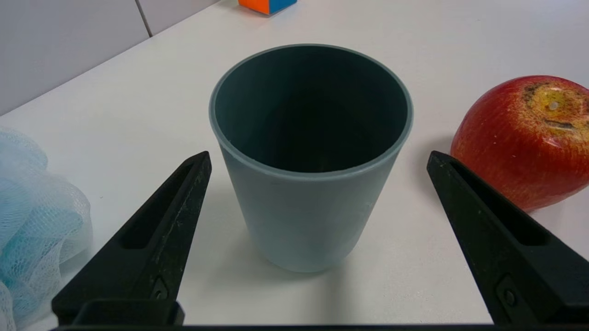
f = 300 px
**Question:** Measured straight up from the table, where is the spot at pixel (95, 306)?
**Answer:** around 0.107 m

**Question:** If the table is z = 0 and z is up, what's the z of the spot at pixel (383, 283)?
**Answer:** around 0.000 m

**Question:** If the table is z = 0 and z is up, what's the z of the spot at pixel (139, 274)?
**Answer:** around 0.103 m

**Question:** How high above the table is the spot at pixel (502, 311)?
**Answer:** around 0.084 m

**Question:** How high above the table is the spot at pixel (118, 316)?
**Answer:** around 0.107 m

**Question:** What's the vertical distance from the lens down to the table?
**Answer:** around 0.171 m

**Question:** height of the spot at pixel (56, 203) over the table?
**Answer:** around 0.047 m

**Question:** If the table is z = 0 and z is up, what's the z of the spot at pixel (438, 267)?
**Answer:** around 0.000 m

